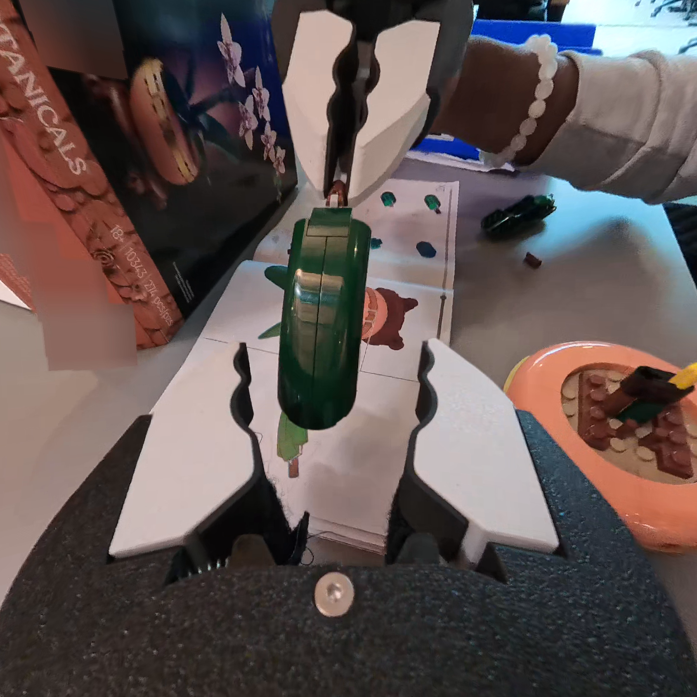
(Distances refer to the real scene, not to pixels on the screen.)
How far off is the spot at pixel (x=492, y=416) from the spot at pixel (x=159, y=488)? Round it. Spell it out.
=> Eight centimetres.
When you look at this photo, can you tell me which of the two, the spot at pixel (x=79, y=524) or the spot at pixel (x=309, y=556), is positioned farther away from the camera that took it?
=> The spot at pixel (x=309, y=556).
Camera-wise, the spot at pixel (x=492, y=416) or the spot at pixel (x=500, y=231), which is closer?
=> The spot at pixel (x=492, y=416).
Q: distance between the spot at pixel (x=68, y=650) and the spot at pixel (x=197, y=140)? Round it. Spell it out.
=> Twenty-seven centimetres.
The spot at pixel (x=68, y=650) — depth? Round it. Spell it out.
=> Four centimetres.
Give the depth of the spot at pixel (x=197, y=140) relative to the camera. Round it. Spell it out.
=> Twenty-three centimetres.
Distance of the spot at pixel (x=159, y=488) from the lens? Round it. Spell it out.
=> Seven centimetres.
